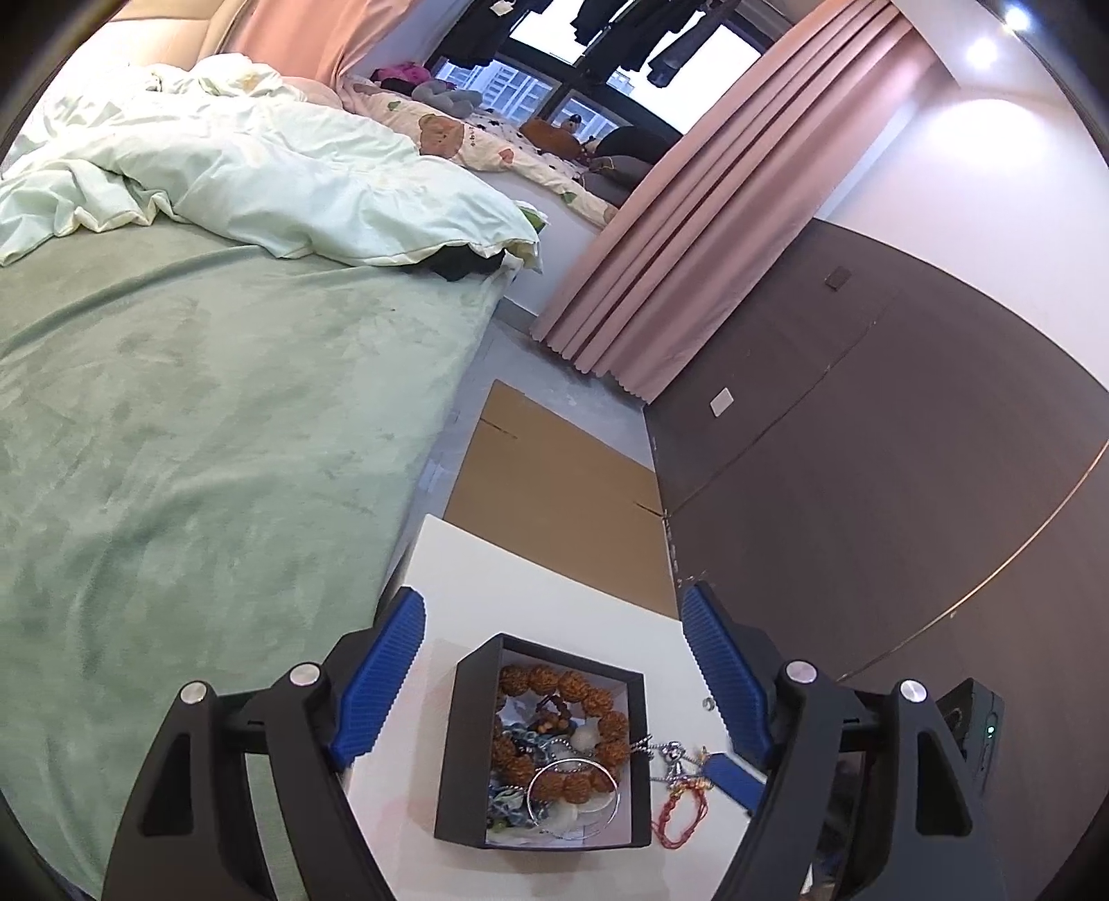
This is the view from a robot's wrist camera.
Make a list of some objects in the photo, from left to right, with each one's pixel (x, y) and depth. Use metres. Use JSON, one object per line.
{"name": "black open box", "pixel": [461, 819], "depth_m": 0.150}
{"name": "brown cardboard sheet", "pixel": [531, 484], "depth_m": 1.144}

